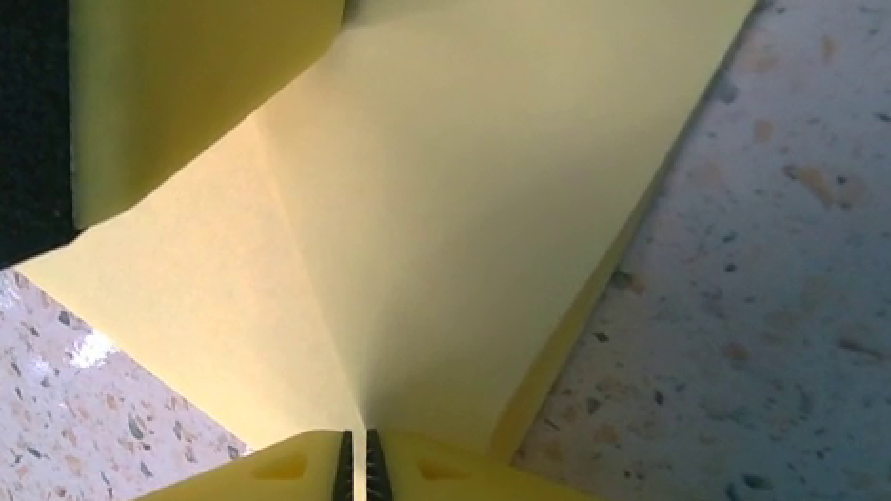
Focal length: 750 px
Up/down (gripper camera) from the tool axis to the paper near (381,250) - Up.
